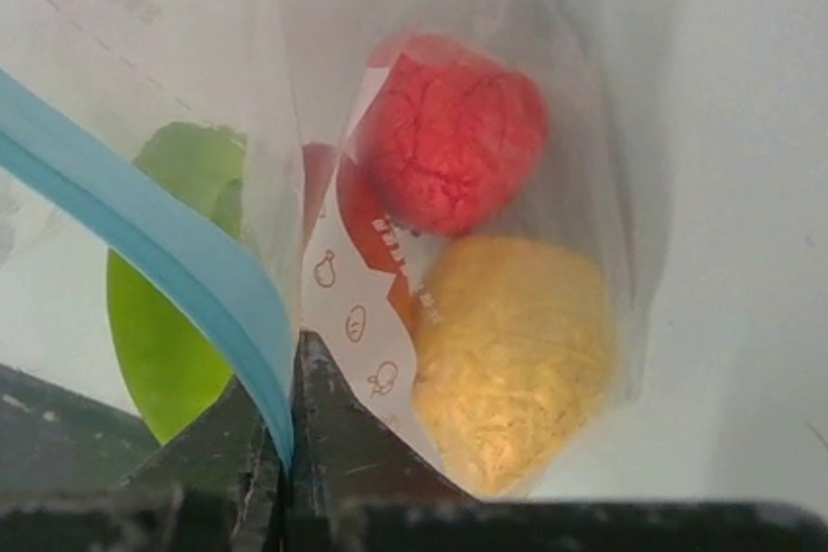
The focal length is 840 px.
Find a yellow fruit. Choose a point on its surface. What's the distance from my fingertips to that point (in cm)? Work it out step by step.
Where the fingertips would meet: pixel (289, 350), depth: about 14.9 cm
Yellow fruit: pixel (512, 333), depth: about 28.6 cm
Ahead = object depth - fingertip depth = 28.6 - 14.9 = 13.7 cm
Right of the fingertips: about 7.6 cm
Down from the fingertips: about 1.0 cm
Straight-line distance = sqrt(ahead^2 + right^2 + down^2) = sqrt(13.7^2 + 7.6^2 + 1.0^2) = 15.7 cm
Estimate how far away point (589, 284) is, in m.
0.301
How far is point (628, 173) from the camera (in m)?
0.300
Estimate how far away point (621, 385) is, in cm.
30.7
